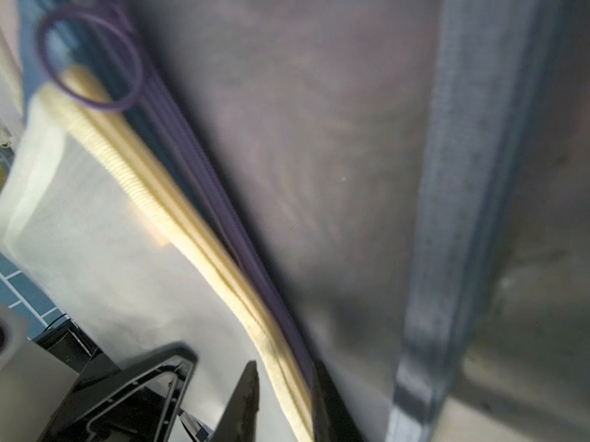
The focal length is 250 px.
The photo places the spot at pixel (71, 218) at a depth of 4 inches.
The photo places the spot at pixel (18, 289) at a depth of 21 inches.
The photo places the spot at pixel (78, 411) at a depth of 5 inches.
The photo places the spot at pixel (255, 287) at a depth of 4 inches.
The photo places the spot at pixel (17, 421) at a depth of 5 inches.
